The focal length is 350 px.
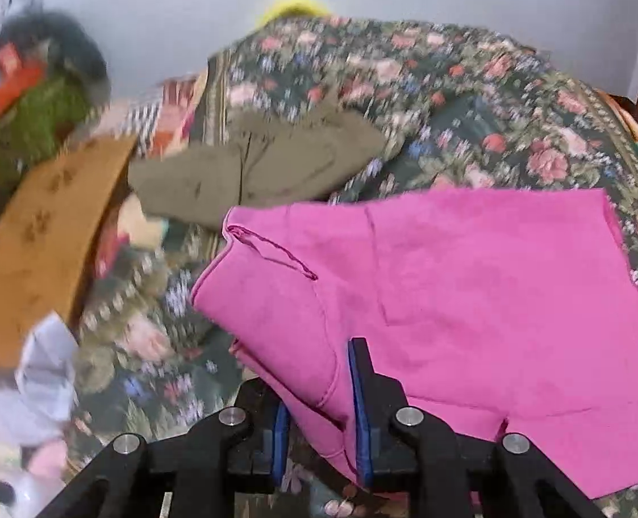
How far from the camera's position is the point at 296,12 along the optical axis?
1.17 meters

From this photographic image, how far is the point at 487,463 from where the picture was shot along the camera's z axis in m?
0.06

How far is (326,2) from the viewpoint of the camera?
115.4cm

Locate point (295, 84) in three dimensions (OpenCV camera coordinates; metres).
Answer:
(-0.042, -0.305, 0.557)

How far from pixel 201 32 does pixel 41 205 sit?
1076mm

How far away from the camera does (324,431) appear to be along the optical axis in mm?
101

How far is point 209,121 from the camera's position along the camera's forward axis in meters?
0.53

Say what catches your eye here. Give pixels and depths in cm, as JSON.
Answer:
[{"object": "pink pants", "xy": [461, 305], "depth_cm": 19.2}]

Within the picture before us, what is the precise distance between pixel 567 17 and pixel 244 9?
63.65 inches

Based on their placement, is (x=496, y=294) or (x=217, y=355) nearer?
(x=496, y=294)

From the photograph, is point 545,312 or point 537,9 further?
point 537,9

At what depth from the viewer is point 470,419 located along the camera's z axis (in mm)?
151

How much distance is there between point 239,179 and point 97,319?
0.814 feet

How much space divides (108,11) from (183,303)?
1498mm

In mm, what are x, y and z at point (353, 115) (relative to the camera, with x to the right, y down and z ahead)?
(45, -189, 432)

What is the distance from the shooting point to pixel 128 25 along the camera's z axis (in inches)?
42.28

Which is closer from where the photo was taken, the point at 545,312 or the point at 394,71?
the point at 545,312

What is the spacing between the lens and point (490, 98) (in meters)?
0.41
